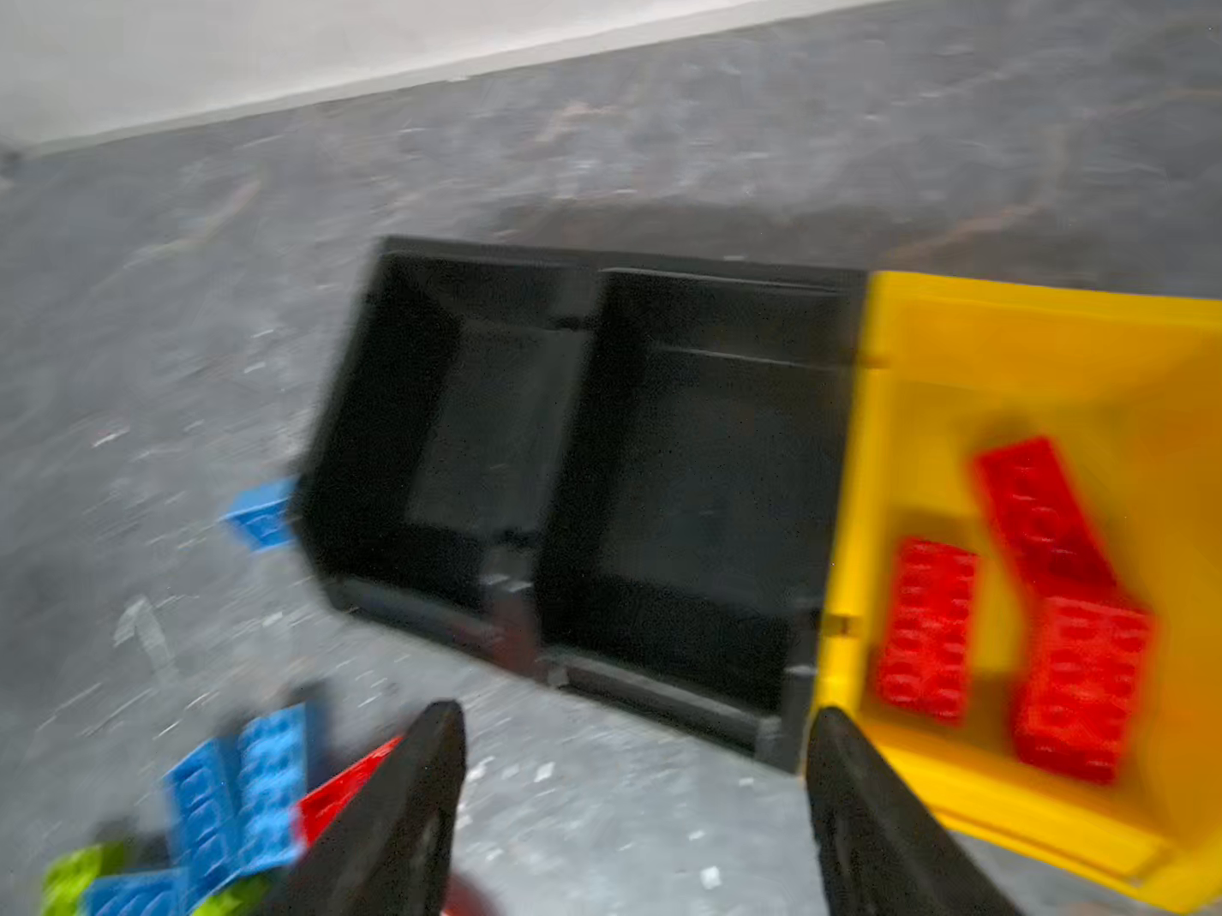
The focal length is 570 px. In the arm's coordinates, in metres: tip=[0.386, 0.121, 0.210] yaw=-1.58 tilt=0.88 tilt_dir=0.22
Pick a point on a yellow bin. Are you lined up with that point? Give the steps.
Yellow bin: at (1148, 382)
Where the gripper would land if lowered straight down: (743, 677)
Error right in the picture ≈ 0.169 m
Error up in the picture ≈ 0.100 m
Picture right, in the arm's axes = (cos(yaw), sin(yaw)) = (cos(-1.58), sin(-1.58)) = (-0.009, -1.000)
Picture up, in the arm's axes = (-sin(yaw), cos(yaw)) = (1.000, -0.009)
Move = error right * picture right + error up * picture up = 0.169 * (-0.009, -1.000) + 0.100 * (1.000, -0.009) = (0.098, -0.170) m
Goal = tip + move = (0.386, 0.121) + (0.098, -0.170) = (0.484, -0.049) m
Length of the move = sqrt(0.098^2 + (-0.170)^2) = 0.196 m
Lined up (within 0.02 m)? 0.196 >= 0.02, so no
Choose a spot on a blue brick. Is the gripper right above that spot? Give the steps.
Blue brick: at (274, 739)
Where the gripper would land if lowered straight down: (743, 677)
Error right in the picture ≈ -0.242 m
Error up in the picture ≈ -0.028 m
Picture right, in the arm's axes = (cos(yaw), sin(yaw)) = (cos(-1.58), sin(-1.58)) = (-0.009, -1.000)
Picture up, in the arm's axes = (-sin(yaw), cos(yaw)) = (1.000, -0.009)
Move = error right * picture right + error up * picture up = -0.242 * (-0.009, -1.000) + (-0.028) * (1.000, -0.009) = (-0.026, 0.242) m
Goal = tip + move = (0.386, 0.121) + (-0.026, 0.242) = (0.360, 0.363) m
Length of the move = sqrt((-0.026)^2 + 0.242^2) = 0.243 m
Lined up (within 0.02 m)? 0.243 >= 0.02, so no
